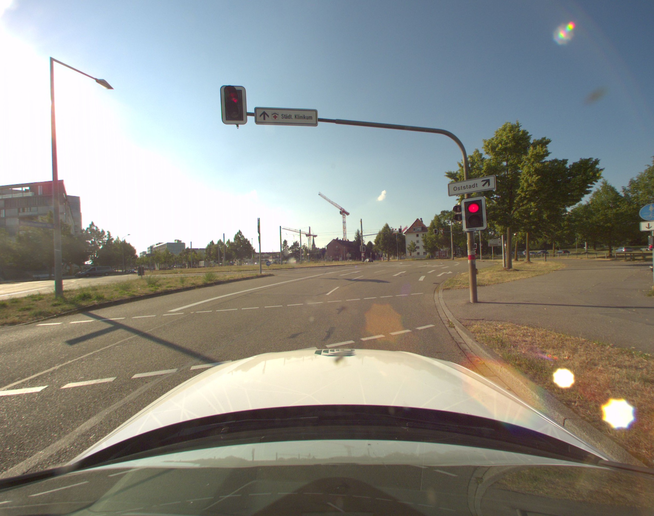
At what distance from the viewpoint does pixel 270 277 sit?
65.6 feet

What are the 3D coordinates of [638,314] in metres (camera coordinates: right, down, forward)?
(6.34, 1.19, 5.05)

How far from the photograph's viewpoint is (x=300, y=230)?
61.8m

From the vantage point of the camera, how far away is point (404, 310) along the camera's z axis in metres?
7.01

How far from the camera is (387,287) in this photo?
11.9 m

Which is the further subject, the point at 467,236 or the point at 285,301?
the point at 467,236

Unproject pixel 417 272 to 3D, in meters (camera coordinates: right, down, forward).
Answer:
(7.04, 1.31, 19.99)

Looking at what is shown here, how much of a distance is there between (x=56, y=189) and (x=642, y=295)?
19958 mm

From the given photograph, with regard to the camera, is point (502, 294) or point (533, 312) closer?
point (533, 312)

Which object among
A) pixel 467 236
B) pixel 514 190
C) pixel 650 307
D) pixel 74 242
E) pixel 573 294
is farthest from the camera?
pixel 467 236

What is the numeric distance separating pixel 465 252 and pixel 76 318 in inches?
2917

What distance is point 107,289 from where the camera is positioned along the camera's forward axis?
40.3 feet

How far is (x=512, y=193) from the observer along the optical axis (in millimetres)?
16985

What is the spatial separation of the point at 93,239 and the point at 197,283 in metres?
63.5

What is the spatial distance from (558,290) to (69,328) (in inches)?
565

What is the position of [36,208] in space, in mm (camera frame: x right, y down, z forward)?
(-92836, -14893, 77118)

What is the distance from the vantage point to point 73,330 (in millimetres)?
5539

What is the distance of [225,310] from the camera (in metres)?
7.38

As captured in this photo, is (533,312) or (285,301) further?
(285,301)

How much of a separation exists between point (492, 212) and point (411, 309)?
12184 mm

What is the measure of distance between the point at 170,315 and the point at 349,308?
5015 mm

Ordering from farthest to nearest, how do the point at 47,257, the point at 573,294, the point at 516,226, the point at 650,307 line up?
the point at 47,257
the point at 516,226
the point at 573,294
the point at 650,307

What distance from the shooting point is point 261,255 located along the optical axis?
2186 centimetres
